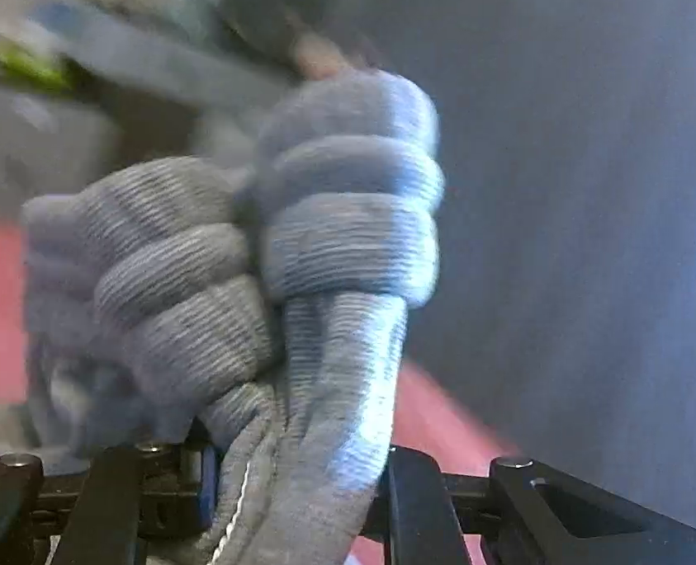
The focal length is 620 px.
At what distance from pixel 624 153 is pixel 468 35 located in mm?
597

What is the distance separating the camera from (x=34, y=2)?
4.705 feet

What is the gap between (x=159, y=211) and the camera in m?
0.109

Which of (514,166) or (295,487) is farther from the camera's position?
(514,166)

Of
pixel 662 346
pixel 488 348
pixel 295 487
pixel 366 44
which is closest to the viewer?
pixel 295 487

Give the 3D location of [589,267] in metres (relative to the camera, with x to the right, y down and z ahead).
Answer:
(0.521, -0.030, 1.260)

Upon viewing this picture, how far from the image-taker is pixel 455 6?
5.357 feet

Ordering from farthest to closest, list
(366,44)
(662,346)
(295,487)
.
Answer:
1. (366,44)
2. (662,346)
3. (295,487)

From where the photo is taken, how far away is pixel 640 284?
45.96 inches

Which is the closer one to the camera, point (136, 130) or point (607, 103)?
point (607, 103)

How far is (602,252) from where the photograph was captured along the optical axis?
1.240m

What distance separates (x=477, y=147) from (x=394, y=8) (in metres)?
0.621

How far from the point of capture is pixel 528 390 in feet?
4.342

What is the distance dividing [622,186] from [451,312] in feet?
1.717

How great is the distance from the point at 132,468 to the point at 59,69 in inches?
64.14

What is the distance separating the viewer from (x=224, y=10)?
1760 millimetres

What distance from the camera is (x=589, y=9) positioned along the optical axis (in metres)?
1.294

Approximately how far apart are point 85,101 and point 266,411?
1.490 m

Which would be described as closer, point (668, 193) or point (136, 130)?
point (668, 193)

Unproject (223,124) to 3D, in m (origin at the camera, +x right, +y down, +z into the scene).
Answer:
(-0.296, -0.384, 1.444)

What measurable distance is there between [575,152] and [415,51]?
0.651m

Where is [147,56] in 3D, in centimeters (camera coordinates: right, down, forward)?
(-48.0, -55.7, 139.0)

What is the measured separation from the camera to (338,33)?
79.64 inches
